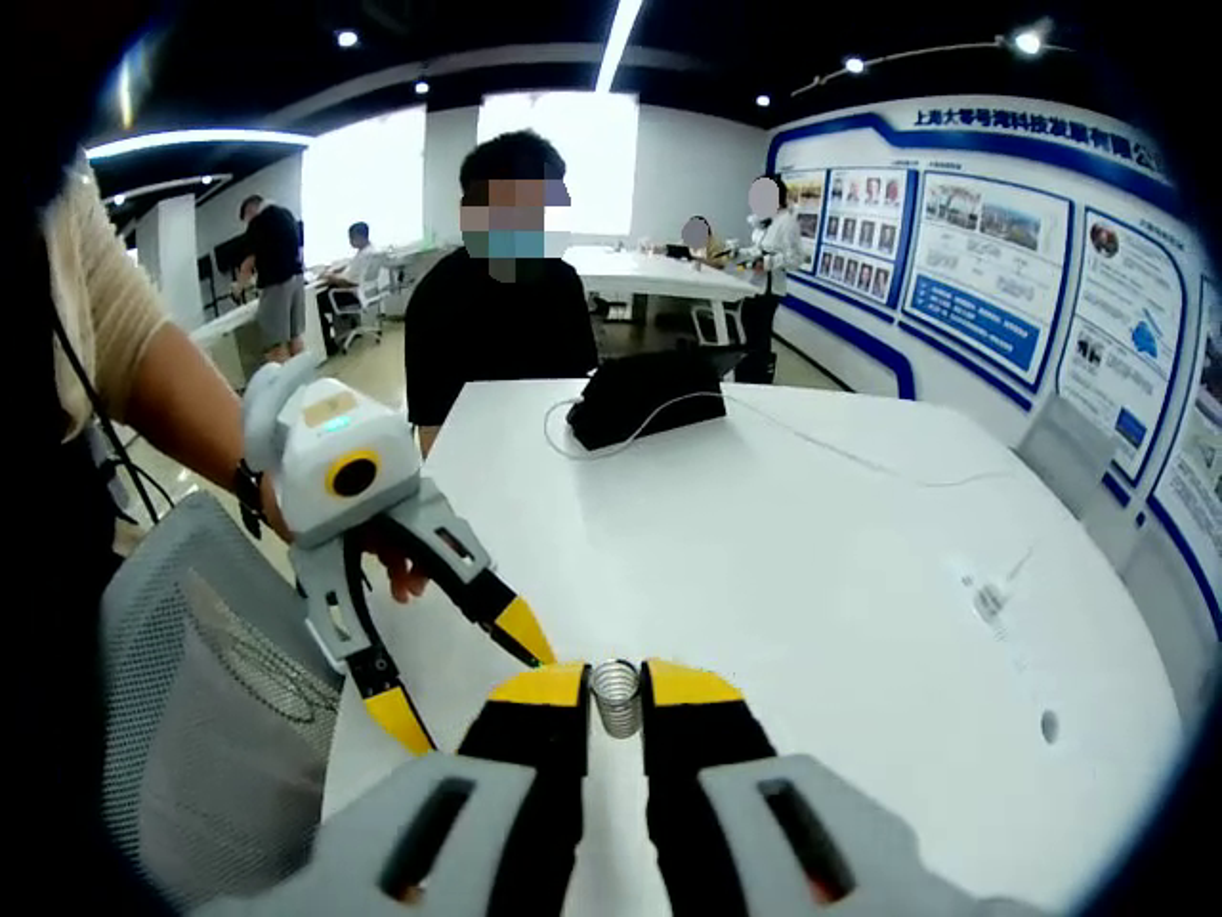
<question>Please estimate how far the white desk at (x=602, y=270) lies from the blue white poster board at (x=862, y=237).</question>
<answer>That's roughly 210.2 cm.</answer>
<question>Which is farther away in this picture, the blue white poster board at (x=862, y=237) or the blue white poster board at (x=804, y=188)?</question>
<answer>It's the blue white poster board at (x=804, y=188).</answer>
